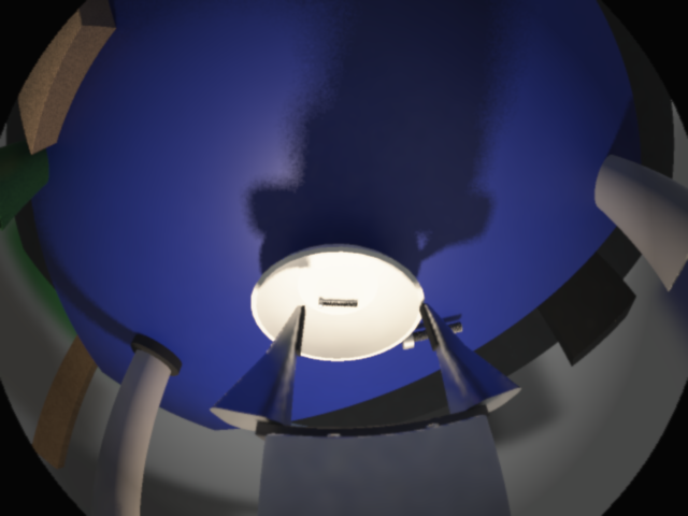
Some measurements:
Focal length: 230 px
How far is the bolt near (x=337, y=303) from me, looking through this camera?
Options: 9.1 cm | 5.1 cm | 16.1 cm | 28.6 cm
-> 16.1 cm
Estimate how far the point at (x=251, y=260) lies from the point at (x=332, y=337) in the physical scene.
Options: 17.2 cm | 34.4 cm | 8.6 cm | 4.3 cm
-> 8.6 cm
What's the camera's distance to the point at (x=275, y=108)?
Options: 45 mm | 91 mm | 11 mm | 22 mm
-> 91 mm
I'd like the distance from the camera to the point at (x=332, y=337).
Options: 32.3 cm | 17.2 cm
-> 17.2 cm
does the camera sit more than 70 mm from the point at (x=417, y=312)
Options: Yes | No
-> Yes
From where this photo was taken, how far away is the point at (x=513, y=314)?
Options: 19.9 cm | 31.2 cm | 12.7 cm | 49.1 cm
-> 19.9 cm
